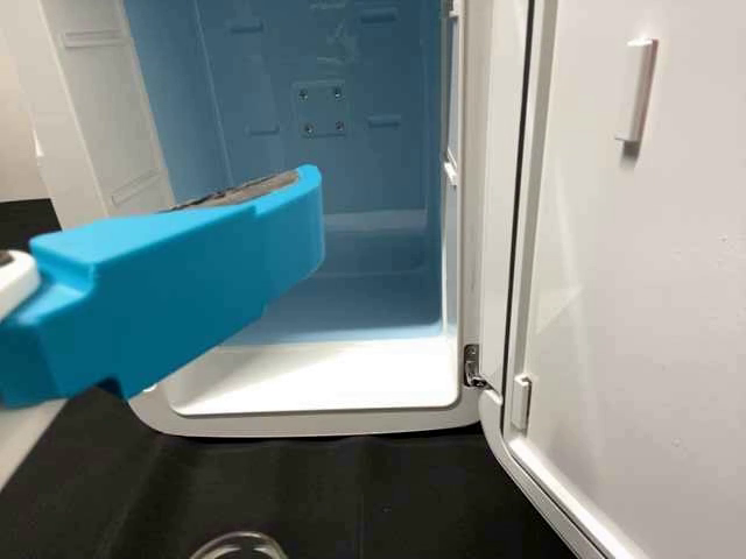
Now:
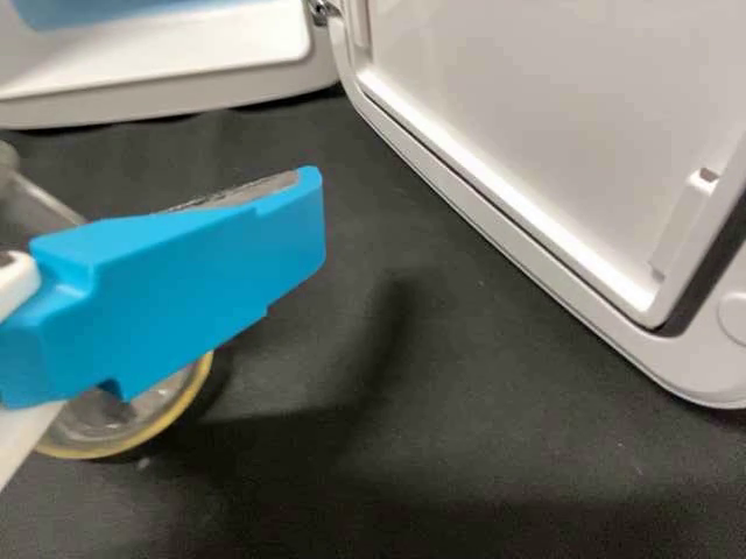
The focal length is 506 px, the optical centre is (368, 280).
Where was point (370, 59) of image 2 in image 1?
[523, 434]
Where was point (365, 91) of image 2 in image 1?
[514, 456]
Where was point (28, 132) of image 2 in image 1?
[198, 439]
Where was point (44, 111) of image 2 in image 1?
[218, 425]
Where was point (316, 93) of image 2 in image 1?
[455, 429]
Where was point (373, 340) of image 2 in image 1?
out of view
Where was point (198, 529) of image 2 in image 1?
out of view
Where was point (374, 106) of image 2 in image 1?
[524, 473]
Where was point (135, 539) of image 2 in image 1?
out of view
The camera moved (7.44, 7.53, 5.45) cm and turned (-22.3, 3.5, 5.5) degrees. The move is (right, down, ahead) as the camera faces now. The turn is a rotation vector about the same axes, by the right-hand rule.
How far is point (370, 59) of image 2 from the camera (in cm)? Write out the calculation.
Same point in image 1: (523, 434)
Lens distortion: small
Corrected for the turn = (523, 434) rotated by (22.3, -3.5, -5.5) degrees = (489, 219)
Shift in y = 219 − 59 = 160 px
Pixels from centre = 219 − 280 = -61 px
Depth = (focal length × move down − pixels from centre × move ahead) / shift = (506 × 7.53 − (-61) × 5.45) / 160 = (3810.18 − (-332.45)) / 160 = 4142.63 / 160 = 25.9 cm
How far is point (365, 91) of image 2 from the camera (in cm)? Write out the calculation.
Same point in image 1: (514, 456)
Lens distortion: small
Corrected for the turn = (514, 456) rotated by (22.3, -3.5, -5.5) degrees = (480, 239)
Shift in y = 239 − 91 = 148 px
Pixels from centre = 239 − 280 = -41 px
Depth = (focal length × move down − pixels from centre × move ahead) / shift = (506 × 7.53 − (-41) × 5.45) / 148 = (3810.18 − (-223.45)) / 148 = 4033.63 / 148 = 27.3 cm
